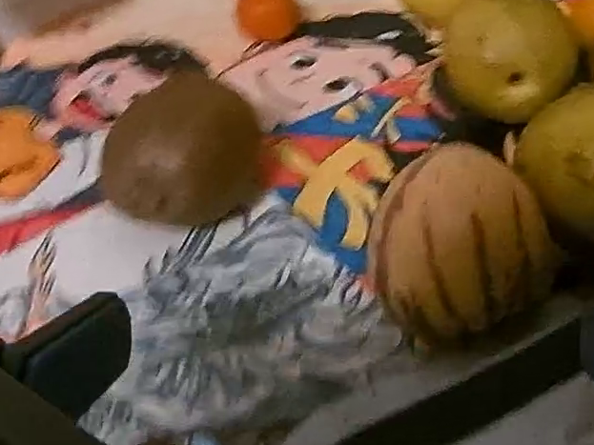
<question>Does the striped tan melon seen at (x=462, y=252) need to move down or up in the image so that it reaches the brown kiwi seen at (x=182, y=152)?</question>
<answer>up</answer>
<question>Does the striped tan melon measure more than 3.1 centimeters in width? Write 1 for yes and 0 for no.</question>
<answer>1</answer>
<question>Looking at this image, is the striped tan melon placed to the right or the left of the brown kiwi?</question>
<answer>right</answer>
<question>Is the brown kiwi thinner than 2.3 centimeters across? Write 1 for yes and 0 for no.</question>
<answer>0</answer>
